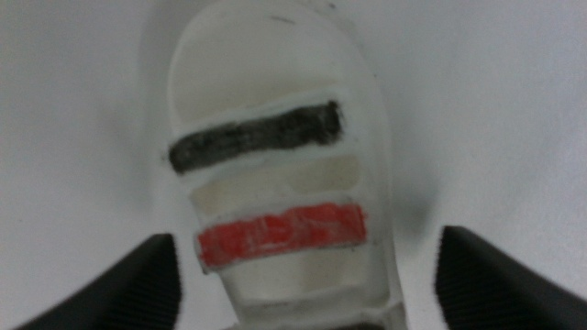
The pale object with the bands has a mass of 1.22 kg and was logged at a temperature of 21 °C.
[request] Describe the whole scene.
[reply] A close-up view looks onto a plain pale grey surface with a whitish, round-ended object on it, crossed by dark and red bands. Two blurry dark gripper fingers come in from the lower left and lower right. The image is soft and nothing else stands out around the object.
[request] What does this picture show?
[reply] A pale, rounded object with a black band and a red band lies on a plain light surface, between two dark gripper fingers.
[request] Estimate the true distance between the point at x=274, y=174 and the spot at pixel x=390, y=219.
[reply] approx. 2.1 in
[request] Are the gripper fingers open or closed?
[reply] Open
[request] What depth would a depth sensor at the camera report for the point at x=274, y=174?
[reply] approx. 3.5 in
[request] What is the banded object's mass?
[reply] The banded object's mass is 1.22 kg.
[request] Which is the closer of the two, the spot at pixel x=233, y=160 or the spot at pixel x=390, y=219?
[reply] the spot at pixel x=233, y=160
